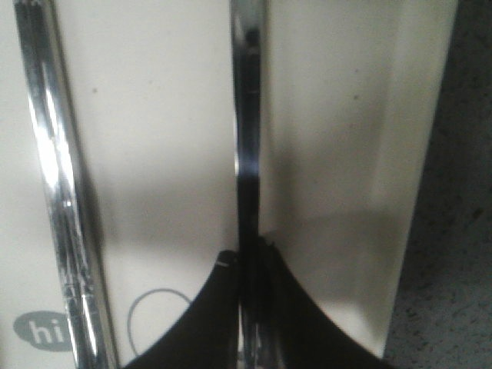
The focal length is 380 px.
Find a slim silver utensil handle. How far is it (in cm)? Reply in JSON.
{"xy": [51, 115], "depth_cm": 11.3}
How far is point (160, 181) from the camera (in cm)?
11.9
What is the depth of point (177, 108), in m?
0.112
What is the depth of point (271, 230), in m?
0.123
